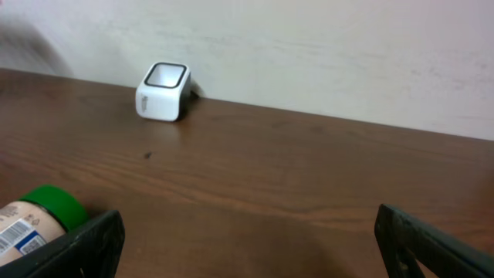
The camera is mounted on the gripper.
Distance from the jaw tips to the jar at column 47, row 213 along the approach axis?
Estimated 9.6 cm.
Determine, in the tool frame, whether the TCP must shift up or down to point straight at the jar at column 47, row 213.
Go down.
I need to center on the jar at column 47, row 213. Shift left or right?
Left, I think.
